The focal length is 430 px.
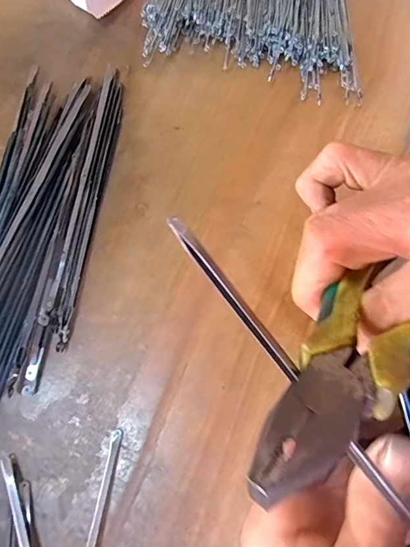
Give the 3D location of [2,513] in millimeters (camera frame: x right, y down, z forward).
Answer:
(-110, 130, 239)

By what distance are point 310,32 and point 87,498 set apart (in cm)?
33.2

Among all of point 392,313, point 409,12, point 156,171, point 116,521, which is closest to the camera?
point 392,313

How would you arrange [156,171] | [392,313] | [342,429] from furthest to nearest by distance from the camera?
1. [156,171]
2. [392,313]
3. [342,429]

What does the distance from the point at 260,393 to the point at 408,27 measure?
0.293 m

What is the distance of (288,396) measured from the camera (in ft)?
0.446

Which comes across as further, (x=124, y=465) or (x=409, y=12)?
(x=409, y=12)

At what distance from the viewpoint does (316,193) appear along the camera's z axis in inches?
7.70

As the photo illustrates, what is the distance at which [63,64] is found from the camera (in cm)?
30.8

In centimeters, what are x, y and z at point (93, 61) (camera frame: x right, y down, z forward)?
(-8.4, -15.9, 30.9)

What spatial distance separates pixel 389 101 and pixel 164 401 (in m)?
0.257

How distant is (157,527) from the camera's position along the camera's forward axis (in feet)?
0.786

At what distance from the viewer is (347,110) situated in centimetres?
30.2

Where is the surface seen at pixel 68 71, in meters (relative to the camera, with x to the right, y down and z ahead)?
(-0.102, -0.150, 0.306)

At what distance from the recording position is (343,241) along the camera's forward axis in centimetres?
16.0

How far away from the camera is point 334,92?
0.303 m

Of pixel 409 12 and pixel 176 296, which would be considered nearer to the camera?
pixel 176 296

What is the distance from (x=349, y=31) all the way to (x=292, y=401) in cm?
28.6

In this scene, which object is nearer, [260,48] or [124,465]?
[124,465]

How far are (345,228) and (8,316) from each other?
0.632 feet

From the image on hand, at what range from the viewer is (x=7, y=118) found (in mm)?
298

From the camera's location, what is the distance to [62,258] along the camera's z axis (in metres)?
0.265

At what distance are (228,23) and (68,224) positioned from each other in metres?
0.186
